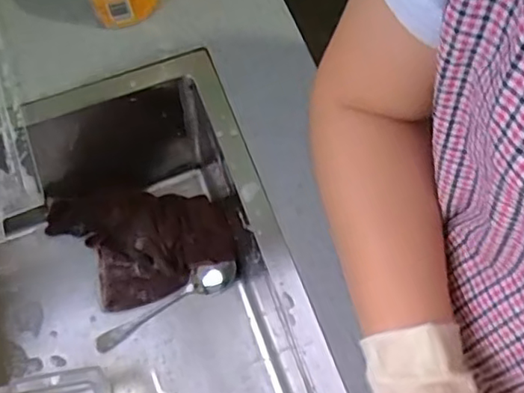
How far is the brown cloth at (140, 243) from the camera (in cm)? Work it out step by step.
Edge pixels: (47, 235), (221, 207)
Actual span parallel to the image plane ≈ 21.3 cm
Span in pixels = √((221 - 47)² + (235 - 207)²) = 176 px
Focal length ≈ 590 px
Distance = focal length · actual span / span in pixels = 590 · 21.3 / 176 = 71.4 cm
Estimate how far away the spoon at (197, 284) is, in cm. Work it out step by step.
Edge pixels: (96, 338), (236, 265)
Actual span parallel to the image plane ≈ 18.6 cm
Span in pixels = √((236 - 96)² + (338 - 265)²) = 158 px
Distance = focal length · actual span / span in pixels = 590 · 18.6 / 158 = 69.5 cm
